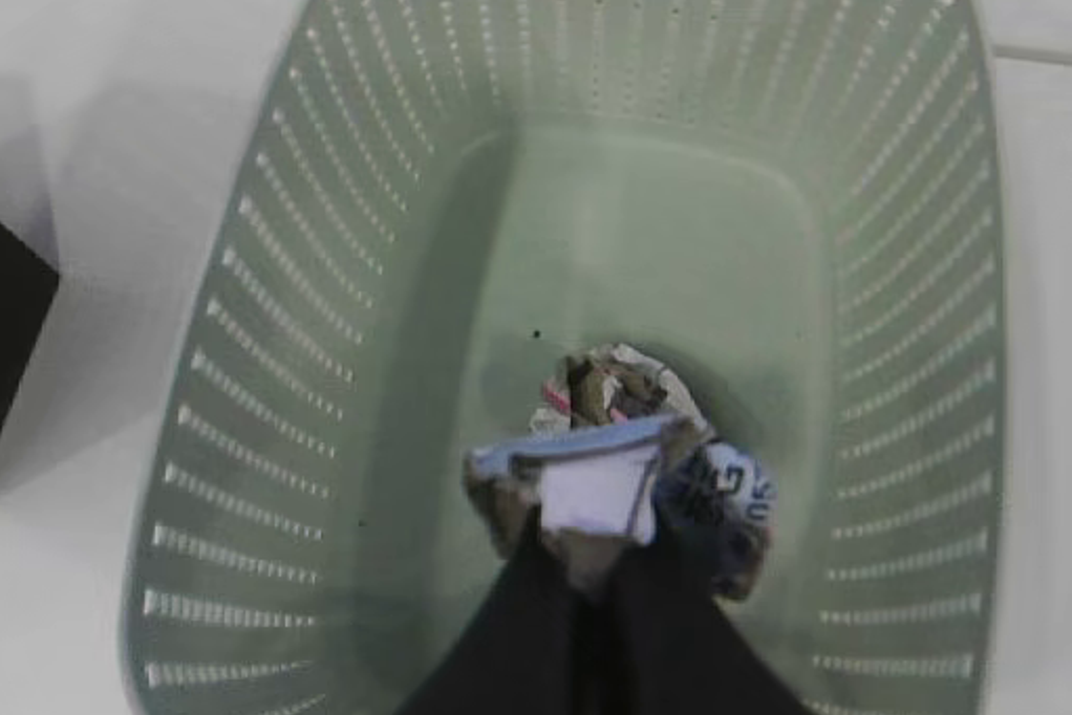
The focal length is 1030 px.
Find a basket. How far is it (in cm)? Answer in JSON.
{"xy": [548, 133], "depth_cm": 31.8}
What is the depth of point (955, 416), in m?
0.214
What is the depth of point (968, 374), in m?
0.212
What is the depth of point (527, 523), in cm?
11.1
